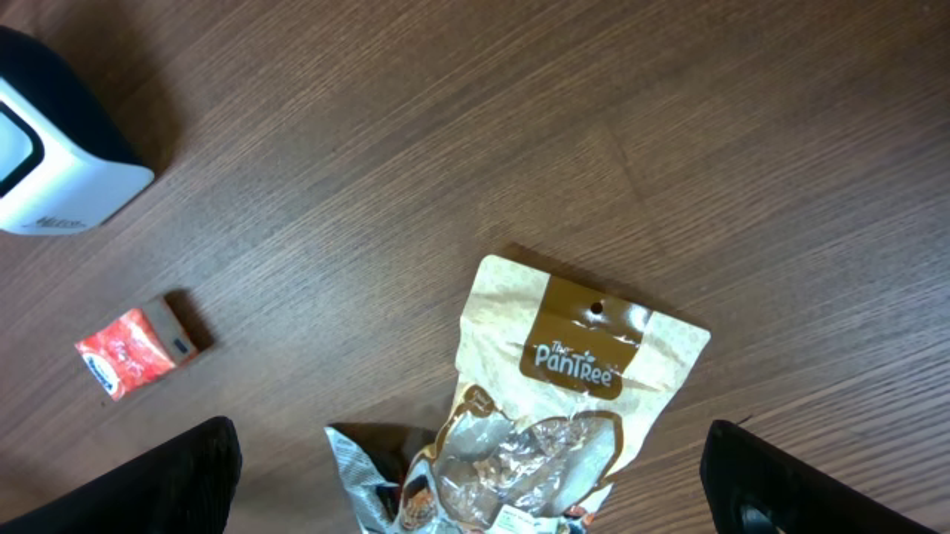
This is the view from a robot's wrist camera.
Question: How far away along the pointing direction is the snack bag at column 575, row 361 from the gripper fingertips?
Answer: 6.9 inches

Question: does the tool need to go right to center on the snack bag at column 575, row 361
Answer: yes

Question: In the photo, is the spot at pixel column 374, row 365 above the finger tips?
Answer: yes

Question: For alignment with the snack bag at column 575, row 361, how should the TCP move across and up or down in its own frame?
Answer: right by 2.5 inches / down by 4.2 inches

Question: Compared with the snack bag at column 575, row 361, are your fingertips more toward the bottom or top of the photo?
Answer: bottom

